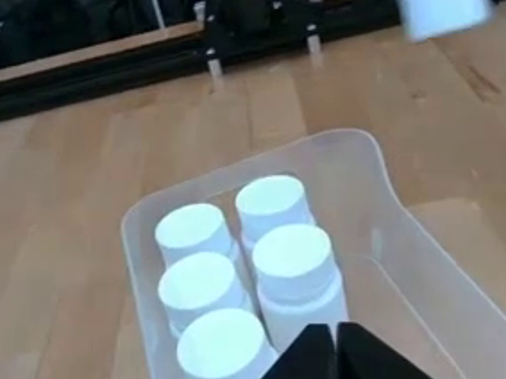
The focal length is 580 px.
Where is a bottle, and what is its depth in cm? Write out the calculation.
Pixel: (301, 295)
Edges: (258, 295), (339, 271)
Span in pixels = √((339 − 258)² + (295 − 271)²) = 84 px
Actual span ≈ 3.8 cm
Depth = focal length × actual span / span in pixels = 580 × 3.8 / 84 = 26.2 cm
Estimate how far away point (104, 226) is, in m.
0.44
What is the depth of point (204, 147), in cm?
50.3
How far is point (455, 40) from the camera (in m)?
0.56
